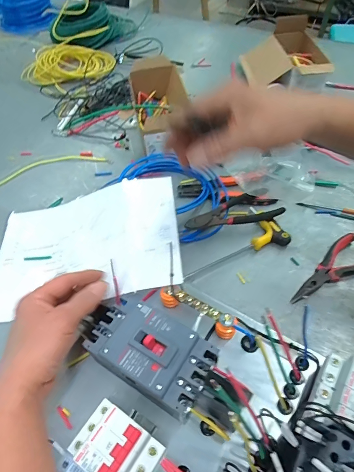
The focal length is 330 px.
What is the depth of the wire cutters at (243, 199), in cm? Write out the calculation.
Edge pixels: (186, 222), (285, 209)
Real size ≈ 16.5 cm
Size in the image = √((285 - 186)² + (222 - 209)²) = 100 px
Distance from the camera = focal length × real size / size in the image = 330 × 16.5 / 100 = 54.5 cm
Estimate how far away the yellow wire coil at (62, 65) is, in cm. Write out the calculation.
Edge pixels: (23, 70), (115, 61)
Real size ≈ 25.4 cm
Size in the image = √((115 - 23)² + (70 - 61)²) = 92 px
Distance from the camera = focal length × real size / size in the image = 330 × 25.4 / 92 = 91.1 cm
